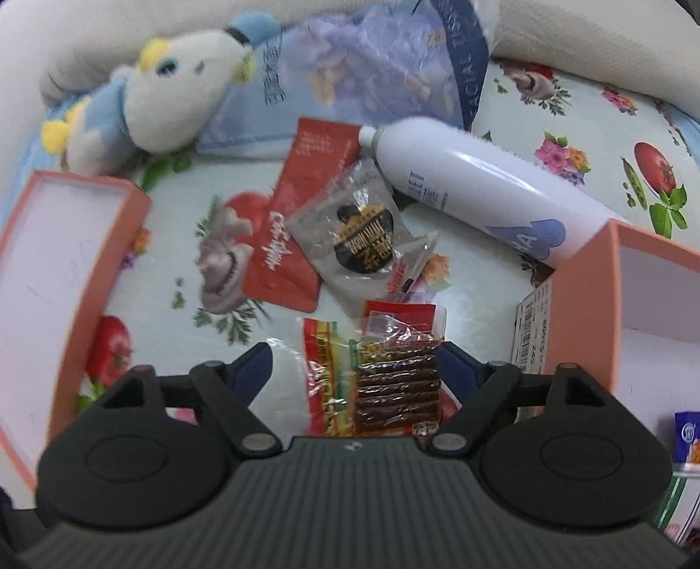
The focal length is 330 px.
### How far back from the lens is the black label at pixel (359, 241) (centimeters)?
20.2 cm

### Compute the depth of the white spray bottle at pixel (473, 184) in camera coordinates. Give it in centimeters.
18.4 cm

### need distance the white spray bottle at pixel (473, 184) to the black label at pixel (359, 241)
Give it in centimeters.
7.9 cm

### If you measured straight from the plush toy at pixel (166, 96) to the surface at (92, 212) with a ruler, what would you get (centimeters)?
17.4 cm

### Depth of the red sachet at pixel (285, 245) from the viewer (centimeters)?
22.5 cm

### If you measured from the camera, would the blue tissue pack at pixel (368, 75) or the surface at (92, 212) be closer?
the blue tissue pack at pixel (368, 75)

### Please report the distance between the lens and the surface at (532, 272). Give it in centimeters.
21.0 cm

